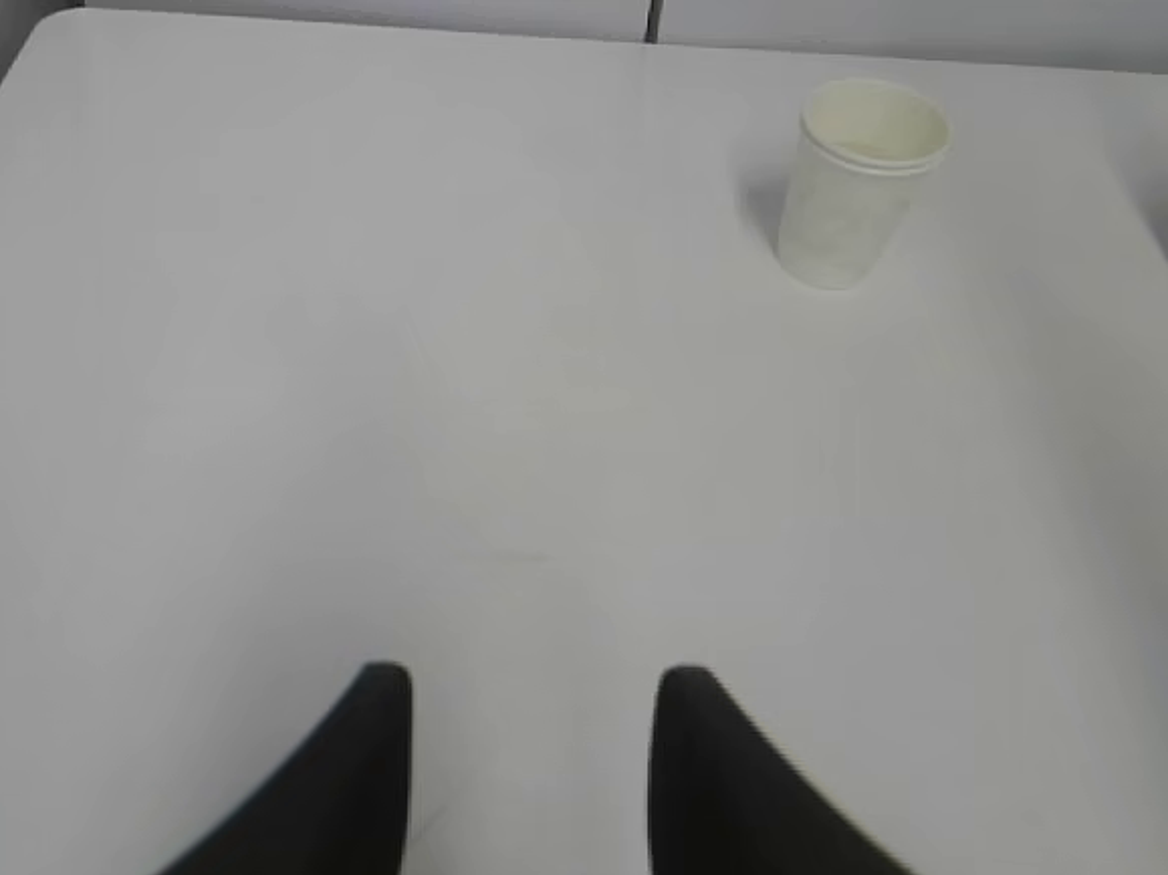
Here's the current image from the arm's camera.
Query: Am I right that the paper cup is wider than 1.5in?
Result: Yes
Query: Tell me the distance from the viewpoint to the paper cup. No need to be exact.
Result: 20in
